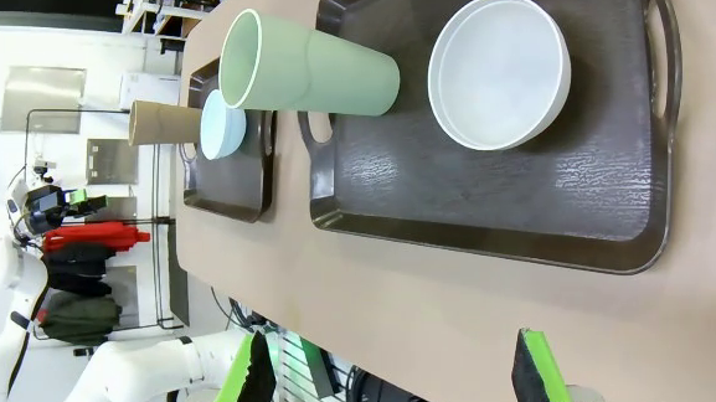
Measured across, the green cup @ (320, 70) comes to 2.8 in.
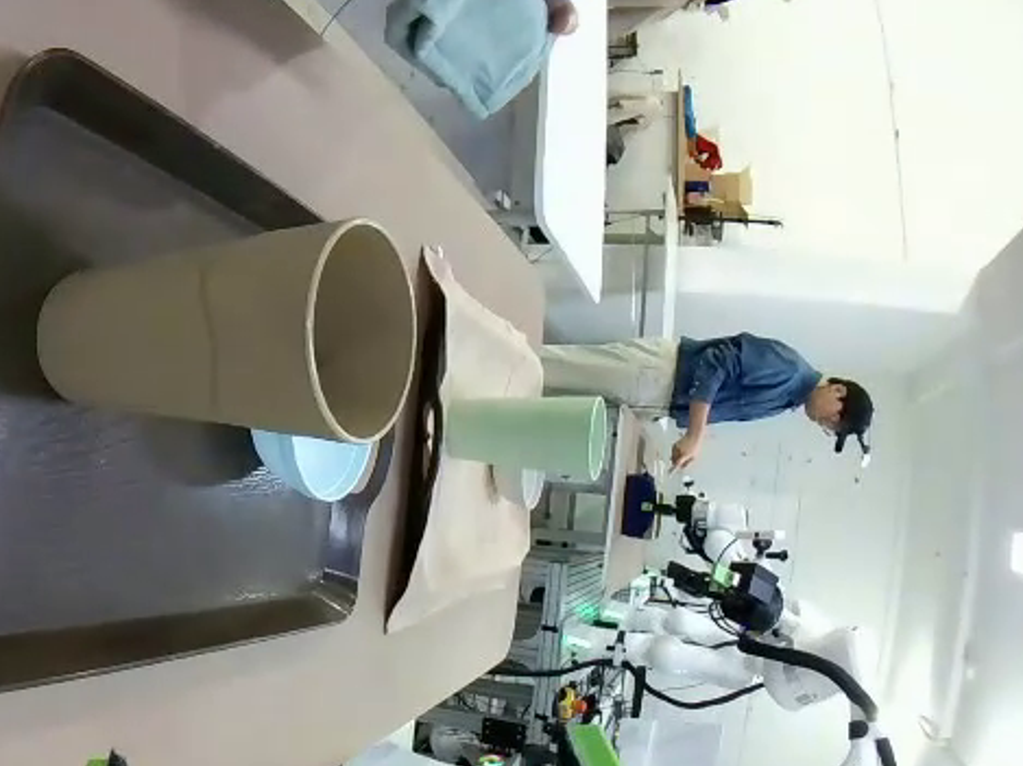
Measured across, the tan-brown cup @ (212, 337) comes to 2.8 in.
